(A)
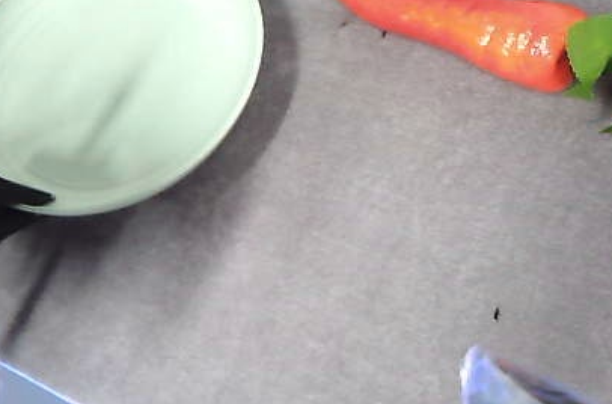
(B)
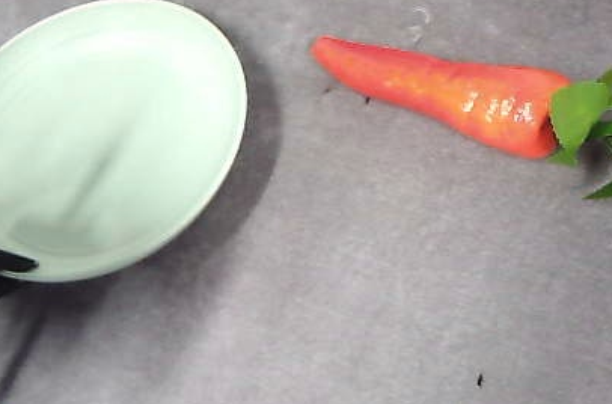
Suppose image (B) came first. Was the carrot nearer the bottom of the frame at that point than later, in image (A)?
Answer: yes
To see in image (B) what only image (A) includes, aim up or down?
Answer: down
